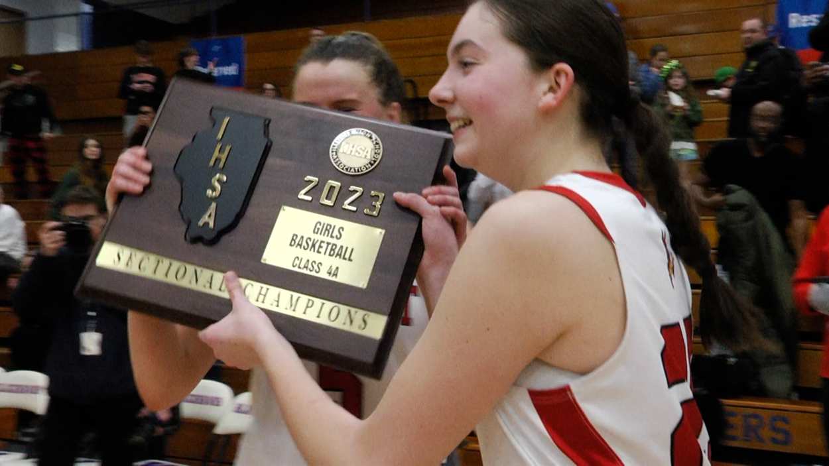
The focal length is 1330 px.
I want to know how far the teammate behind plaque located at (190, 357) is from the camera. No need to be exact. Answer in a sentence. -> The z-distance from the camera to the teammate behind plaque located at (190, 357) is 1.9 m.
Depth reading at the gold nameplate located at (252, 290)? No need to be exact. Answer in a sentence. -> The depth of the gold nameplate located at (252, 290) is 1.6 m.
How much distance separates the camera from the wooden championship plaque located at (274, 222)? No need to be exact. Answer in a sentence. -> The wooden championship plaque located at (274, 222) lies at roughly 1.6 m from the camera.
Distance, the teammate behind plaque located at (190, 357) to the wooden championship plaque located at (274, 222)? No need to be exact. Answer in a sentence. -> A string stretched from the teammate behind plaque located at (190, 357) to the wooden championship plaque located at (274, 222) would measure 0.4 m.
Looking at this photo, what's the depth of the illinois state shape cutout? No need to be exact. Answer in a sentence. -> In camera coordinates, the illinois state shape cutout has a depth of 1.6 m.
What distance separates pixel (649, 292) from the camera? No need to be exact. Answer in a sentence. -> In camera coordinates, pixel (649, 292) has a depth of 1.4 m.
